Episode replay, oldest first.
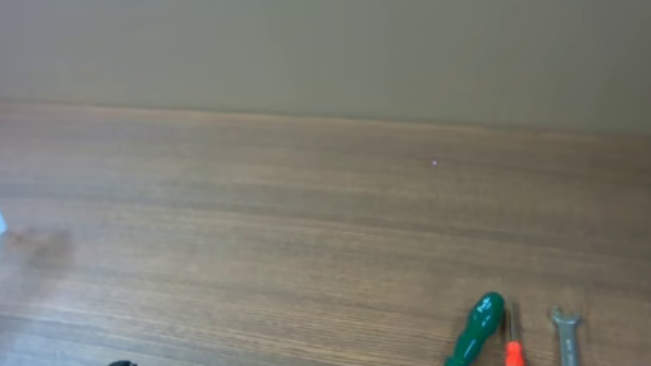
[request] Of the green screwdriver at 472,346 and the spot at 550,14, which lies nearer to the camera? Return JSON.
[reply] {"value": "green screwdriver at 472,346"}
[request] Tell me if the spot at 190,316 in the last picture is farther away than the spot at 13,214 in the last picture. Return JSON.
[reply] {"value": false}
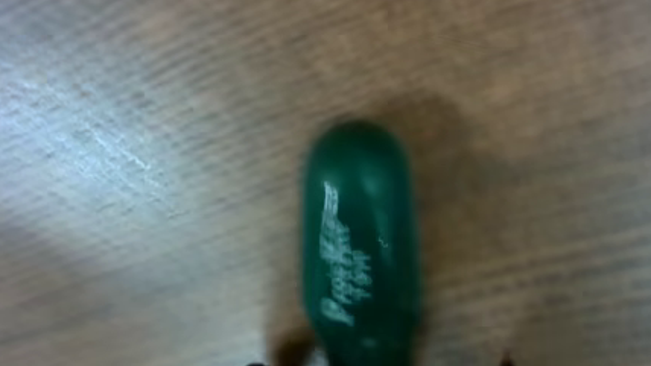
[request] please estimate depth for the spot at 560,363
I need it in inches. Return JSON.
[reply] {"value_in": 3.5}
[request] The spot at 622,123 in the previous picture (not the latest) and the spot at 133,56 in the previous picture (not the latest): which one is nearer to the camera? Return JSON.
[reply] {"value": "spot at 622,123 in the previous picture (not the latest)"}
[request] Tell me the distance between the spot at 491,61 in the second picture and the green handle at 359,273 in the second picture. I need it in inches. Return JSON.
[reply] {"value_in": 1.6}
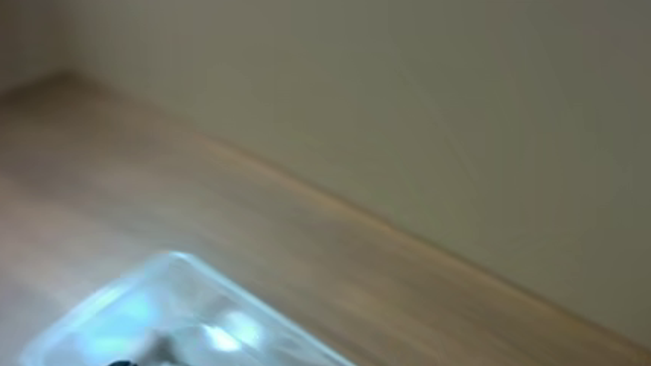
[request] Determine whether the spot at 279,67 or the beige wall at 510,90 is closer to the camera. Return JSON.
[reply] {"value": "beige wall at 510,90"}
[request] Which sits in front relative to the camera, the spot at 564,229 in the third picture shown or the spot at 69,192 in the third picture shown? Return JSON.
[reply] {"value": "spot at 564,229 in the third picture shown"}
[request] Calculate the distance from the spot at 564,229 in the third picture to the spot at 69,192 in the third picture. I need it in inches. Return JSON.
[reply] {"value_in": 28.4}
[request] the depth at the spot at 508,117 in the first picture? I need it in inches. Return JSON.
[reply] {"value_in": 23.0}
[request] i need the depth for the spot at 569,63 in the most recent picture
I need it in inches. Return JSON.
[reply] {"value_in": 20.0}
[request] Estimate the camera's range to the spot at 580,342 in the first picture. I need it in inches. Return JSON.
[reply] {"value_in": 11.8}
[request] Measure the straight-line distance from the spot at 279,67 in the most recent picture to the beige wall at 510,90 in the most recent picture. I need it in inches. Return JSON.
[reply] {"value_in": 13.5}
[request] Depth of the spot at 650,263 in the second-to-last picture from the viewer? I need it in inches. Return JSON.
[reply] {"value_in": 3.2}
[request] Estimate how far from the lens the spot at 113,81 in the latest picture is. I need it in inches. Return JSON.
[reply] {"value_in": 39.2}
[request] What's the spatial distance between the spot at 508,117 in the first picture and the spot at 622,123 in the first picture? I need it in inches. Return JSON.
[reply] {"value_in": 5.2}
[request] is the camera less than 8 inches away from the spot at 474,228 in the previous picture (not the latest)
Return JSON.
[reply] {"value": true}
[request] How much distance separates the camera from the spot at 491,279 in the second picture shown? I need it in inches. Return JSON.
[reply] {"value_in": 3.4}
